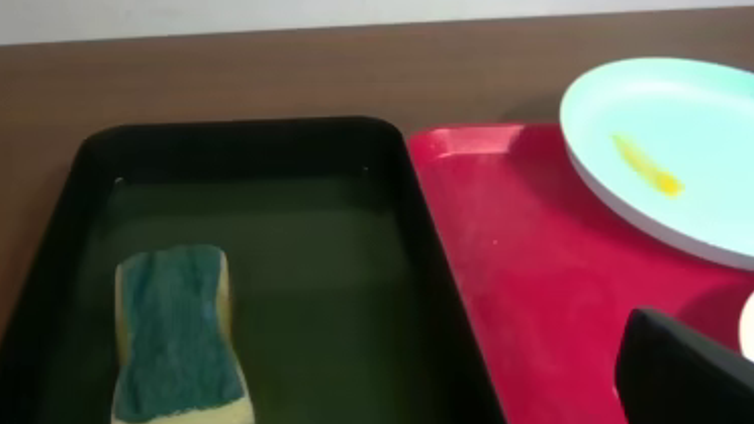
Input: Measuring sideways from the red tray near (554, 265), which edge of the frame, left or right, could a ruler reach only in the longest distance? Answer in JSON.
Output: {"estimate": "left"}
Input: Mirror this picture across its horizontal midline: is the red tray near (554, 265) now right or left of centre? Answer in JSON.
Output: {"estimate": "right"}
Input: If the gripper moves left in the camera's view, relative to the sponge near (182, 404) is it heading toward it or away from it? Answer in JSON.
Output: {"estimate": "toward it"}
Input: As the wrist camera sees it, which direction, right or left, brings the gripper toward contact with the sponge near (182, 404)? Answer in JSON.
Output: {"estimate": "left"}
